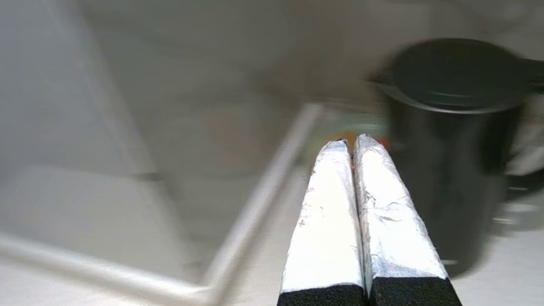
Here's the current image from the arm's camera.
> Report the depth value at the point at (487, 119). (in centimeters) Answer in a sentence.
It's about 30.3 cm away.
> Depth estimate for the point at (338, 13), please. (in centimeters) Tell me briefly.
Looks like 58.6 cm.
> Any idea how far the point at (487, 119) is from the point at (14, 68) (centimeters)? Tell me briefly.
~36.2 cm
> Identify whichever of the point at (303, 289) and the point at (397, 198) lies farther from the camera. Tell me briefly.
Farther: the point at (397, 198)
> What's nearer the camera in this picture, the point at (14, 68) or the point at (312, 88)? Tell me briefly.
The point at (14, 68).
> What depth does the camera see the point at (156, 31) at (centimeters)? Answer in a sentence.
The camera is 33.1 cm from the point at (156, 31).
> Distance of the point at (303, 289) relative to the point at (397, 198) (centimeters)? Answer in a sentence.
My estimate is 3.6 cm.
